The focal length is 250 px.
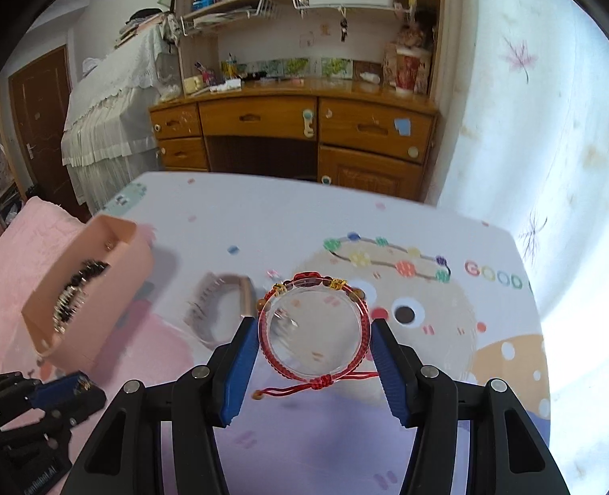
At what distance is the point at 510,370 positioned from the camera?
0.439 ft

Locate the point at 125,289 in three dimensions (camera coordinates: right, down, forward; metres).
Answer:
(-0.176, 0.037, 0.192)

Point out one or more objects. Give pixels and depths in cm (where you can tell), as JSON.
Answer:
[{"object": "draped bed", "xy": [111, 109]}, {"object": "cartoon-print cloth", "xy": [287, 221], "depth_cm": 27.6}]

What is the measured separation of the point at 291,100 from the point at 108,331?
2.455 ft

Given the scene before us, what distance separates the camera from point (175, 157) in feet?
3.333

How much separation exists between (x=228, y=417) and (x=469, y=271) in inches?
9.90

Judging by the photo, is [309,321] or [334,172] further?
[334,172]

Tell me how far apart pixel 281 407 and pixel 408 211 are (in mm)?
259

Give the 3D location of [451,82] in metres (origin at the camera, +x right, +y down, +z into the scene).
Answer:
(0.377, -0.444, 0.451)

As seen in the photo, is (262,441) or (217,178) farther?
(217,178)

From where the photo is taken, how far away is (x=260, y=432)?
0.125 meters

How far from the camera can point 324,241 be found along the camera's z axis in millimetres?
251

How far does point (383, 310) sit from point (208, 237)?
20.0cm

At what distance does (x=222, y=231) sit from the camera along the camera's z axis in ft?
0.884

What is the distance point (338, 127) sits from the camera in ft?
2.234

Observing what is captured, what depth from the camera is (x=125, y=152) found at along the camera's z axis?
3.139ft

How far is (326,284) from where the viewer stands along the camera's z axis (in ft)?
0.449

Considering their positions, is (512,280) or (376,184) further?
(376,184)
